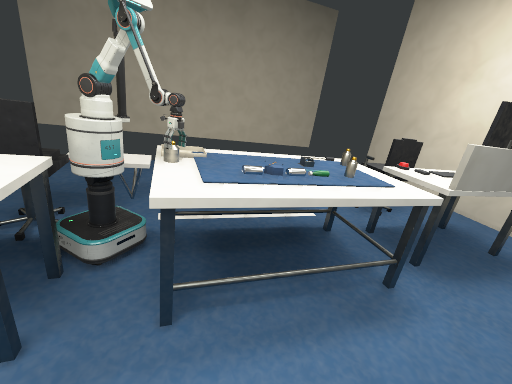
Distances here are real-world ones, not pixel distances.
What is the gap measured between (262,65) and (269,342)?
6458 millimetres

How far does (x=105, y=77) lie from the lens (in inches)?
53.26

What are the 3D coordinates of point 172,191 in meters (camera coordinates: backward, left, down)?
(-1.029, 0.351, -0.002)

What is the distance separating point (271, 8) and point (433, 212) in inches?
240.27

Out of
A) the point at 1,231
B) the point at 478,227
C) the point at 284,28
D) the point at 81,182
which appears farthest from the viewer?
the point at 284,28

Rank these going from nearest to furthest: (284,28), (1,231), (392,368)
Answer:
(392,368), (1,231), (284,28)

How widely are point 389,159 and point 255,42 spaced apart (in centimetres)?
488.0

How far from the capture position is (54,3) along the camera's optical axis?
468.4cm

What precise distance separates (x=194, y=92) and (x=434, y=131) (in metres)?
5.095

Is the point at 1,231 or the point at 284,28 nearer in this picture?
the point at 1,231

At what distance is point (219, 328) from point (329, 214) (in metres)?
1.560

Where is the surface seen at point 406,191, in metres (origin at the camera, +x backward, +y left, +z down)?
(-1.568, -0.964, -0.003)

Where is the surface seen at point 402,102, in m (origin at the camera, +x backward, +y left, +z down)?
(-4.548, -2.722, -1.663)

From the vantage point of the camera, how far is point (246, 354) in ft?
3.884

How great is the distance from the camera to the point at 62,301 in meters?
1.310

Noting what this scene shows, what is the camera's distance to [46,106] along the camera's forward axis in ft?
17.159

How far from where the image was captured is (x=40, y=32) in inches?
187.91

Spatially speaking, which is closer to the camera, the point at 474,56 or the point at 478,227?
the point at 478,227

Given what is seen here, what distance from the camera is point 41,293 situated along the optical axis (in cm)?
133.7

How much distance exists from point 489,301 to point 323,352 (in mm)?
1513

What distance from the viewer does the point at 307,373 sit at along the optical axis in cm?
114.1

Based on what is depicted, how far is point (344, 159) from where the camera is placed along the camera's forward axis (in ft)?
6.443
